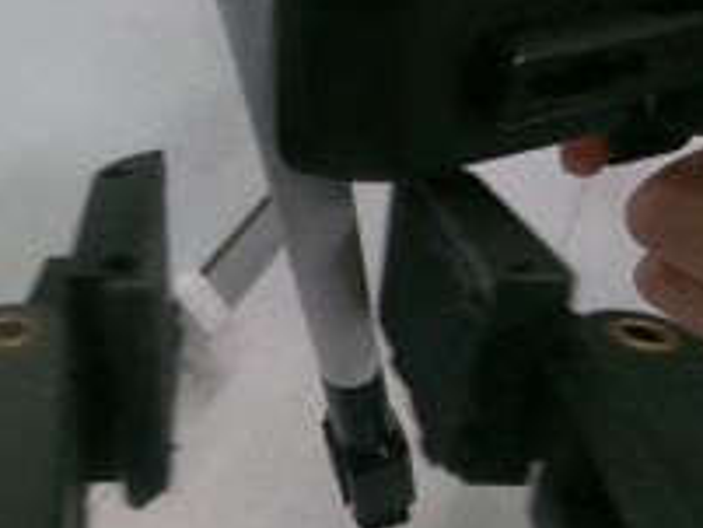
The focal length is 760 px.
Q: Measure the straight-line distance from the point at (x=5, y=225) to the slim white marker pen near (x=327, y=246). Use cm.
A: Roughly 12.4 centimeters.
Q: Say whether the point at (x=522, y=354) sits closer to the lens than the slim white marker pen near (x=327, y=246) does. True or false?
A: True
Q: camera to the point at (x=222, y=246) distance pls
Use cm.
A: 25.2 centimeters from the camera.
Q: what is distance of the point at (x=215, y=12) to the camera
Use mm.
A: The camera is 269 millimeters from the point at (x=215, y=12).
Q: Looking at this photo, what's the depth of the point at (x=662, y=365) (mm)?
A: Depth: 80 millimeters.
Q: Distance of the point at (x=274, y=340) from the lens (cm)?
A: Roughly 27.5 centimeters from the viewpoint.
